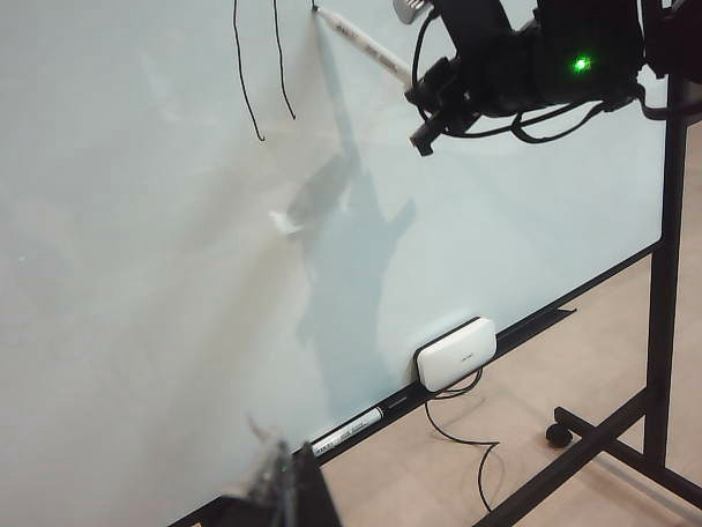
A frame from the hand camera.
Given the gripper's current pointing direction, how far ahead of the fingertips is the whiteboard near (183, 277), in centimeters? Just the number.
37.0

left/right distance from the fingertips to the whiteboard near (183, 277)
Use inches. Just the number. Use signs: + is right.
-5.9

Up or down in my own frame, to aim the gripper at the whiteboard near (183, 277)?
down

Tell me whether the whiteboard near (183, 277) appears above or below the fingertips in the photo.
above

